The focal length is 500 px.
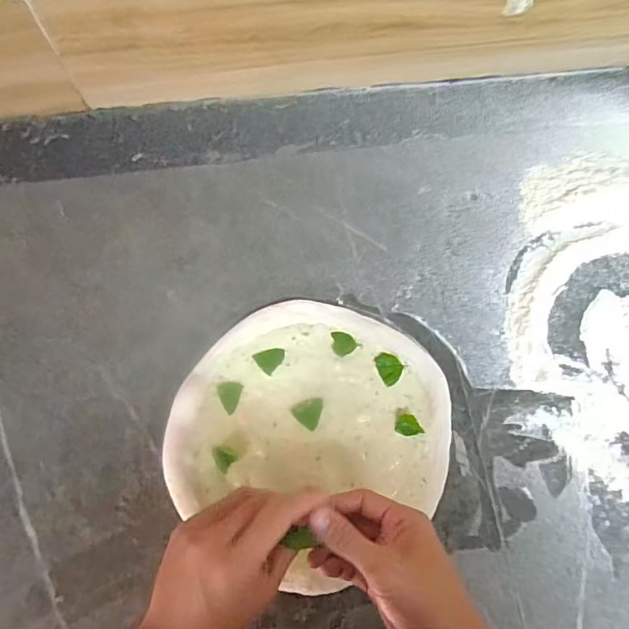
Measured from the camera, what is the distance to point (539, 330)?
1.878 feet

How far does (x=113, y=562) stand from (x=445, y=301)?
44.6cm

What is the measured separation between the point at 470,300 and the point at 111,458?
0.434 meters

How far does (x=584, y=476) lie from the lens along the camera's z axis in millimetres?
523

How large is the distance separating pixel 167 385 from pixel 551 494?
42.2 centimetres

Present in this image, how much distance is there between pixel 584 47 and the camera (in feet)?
2.189

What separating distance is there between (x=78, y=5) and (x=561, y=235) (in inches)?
23.71

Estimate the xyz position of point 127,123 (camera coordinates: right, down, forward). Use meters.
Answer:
(-0.244, -0.250, 0.657)

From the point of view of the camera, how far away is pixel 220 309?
0.575m

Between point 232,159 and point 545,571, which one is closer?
point 545,571

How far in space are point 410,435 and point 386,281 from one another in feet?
0.593

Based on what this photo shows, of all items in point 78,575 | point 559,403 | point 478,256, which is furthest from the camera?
point 478,256

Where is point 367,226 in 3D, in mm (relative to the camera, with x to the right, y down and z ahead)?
(65, -108, 617)

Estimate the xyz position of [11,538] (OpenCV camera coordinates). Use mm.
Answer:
(-293, 217, 481)

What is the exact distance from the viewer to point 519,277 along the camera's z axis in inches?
23.43

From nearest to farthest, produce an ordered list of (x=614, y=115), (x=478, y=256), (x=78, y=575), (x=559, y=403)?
(x=78, y=575) → (x=559, y=403) → (x=478, y=256) → (x=614, y=115)

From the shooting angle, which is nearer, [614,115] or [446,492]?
[446,492]

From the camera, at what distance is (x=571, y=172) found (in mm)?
641

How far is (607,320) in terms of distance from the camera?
58.3 cm

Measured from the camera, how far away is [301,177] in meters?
0.636

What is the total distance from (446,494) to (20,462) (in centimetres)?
43.8

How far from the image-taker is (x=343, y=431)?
0.527 metres

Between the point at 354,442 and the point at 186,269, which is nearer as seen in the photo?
the point at 354,442
